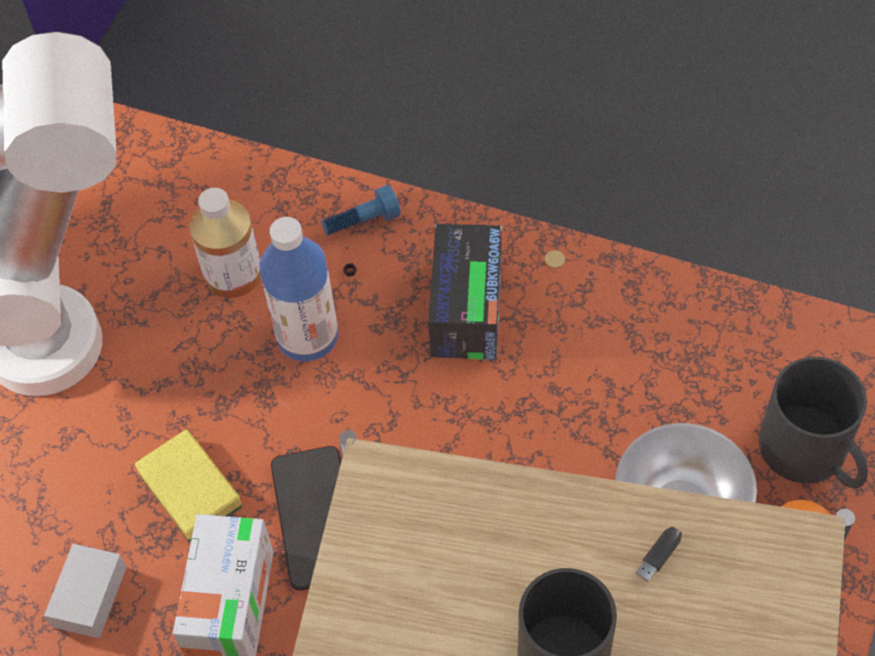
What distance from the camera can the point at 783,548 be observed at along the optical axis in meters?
1.19

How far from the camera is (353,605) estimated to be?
1181mm

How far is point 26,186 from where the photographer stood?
1354 millimetres

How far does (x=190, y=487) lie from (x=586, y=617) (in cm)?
50.8

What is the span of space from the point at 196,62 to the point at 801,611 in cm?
179.0

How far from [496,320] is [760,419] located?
0.938 feet

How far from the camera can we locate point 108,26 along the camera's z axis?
271.6cm

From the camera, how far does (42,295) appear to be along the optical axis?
1.47 metres

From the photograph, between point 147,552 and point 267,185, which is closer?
point 147,552

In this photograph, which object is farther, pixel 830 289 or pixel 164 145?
pixel 830 289

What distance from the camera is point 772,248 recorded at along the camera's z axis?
242.6cm

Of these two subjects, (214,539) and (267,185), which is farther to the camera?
(267,185)

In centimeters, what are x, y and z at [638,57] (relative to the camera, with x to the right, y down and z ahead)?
(34.6, -46.5, 264.0)

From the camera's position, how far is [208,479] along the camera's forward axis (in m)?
1.51

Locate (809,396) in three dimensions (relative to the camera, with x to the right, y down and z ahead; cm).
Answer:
(37.3, 6.9, 153.9)

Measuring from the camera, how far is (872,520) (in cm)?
149.4

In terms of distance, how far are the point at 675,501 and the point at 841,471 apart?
343mm
